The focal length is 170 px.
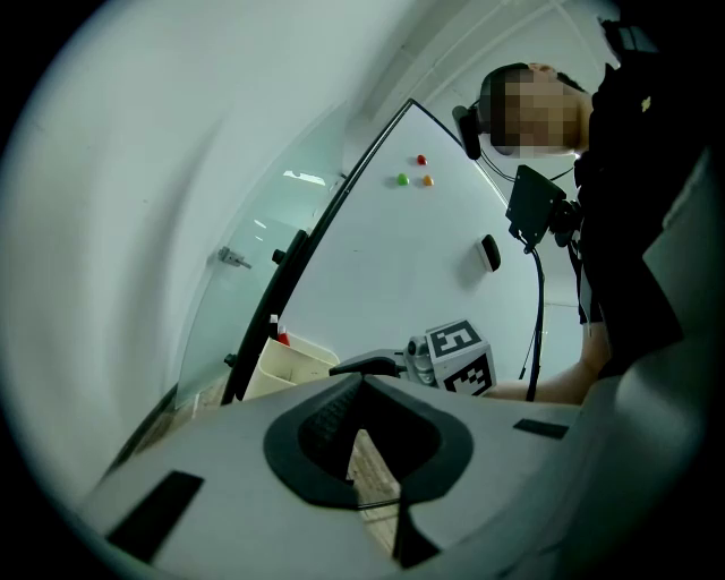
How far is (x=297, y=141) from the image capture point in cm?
77.2

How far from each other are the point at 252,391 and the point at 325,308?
17.0cm

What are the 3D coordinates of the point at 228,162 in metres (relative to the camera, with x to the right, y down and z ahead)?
(-0.469, -0.444, 0.424)

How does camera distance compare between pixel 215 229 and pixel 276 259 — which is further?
pixel 215 229

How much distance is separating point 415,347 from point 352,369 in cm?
9.4

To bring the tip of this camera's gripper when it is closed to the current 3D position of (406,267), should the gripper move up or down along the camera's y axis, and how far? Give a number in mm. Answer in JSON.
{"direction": "up", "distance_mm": 98}

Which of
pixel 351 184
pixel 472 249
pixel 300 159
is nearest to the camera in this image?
pixel 351 184

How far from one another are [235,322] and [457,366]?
1307 millimetres

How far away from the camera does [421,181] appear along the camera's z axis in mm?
360

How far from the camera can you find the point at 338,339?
0.305m

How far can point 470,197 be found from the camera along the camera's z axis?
0.429m

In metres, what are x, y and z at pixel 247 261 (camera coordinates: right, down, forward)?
(-0.683, -0.167, 0.903)

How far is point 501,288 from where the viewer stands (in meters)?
0.503

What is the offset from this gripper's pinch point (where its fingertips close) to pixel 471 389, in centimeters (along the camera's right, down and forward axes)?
(10.3, 4.8, 3.2)

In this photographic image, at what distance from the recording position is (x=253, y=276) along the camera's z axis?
102.5 cm

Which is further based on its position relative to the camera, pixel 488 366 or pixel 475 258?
pixel 475 258

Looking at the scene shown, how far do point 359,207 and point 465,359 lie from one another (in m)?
0.297

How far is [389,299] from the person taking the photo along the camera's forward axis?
1.114ft

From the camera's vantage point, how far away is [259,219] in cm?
85.0

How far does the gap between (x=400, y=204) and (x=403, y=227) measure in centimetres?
5.1

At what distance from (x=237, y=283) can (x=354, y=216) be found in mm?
943

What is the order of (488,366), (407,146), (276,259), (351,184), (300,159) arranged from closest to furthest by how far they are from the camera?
(488,366) → (276,259) → (351,184) → (407,146) → (300,159)

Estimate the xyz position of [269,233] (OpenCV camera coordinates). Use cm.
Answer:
(-60.6, -36.0, 100.5)

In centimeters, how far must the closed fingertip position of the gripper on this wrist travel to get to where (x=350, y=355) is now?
21.9

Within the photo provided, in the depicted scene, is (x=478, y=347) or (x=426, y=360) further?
(x=426, y=360)

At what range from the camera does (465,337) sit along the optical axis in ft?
0.562

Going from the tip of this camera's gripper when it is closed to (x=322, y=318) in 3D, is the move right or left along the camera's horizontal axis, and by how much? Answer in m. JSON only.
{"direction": "left", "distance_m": 0.078}
